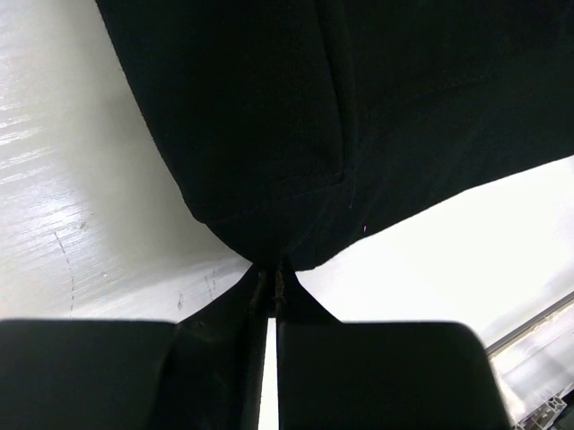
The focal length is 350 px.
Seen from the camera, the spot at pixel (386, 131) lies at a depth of 14.5 centimetres.
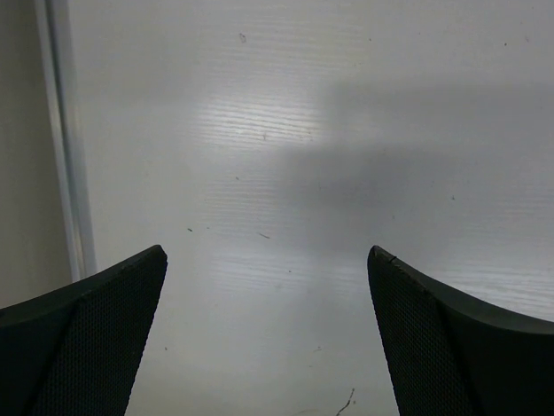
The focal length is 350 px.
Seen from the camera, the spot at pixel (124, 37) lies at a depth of 29.9 centimetres.
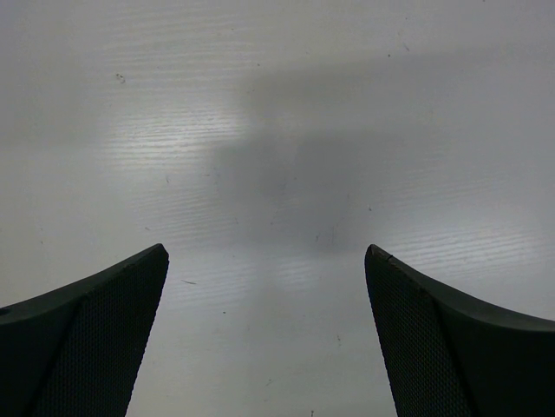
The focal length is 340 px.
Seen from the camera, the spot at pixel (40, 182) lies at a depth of 26.3 centimetres.
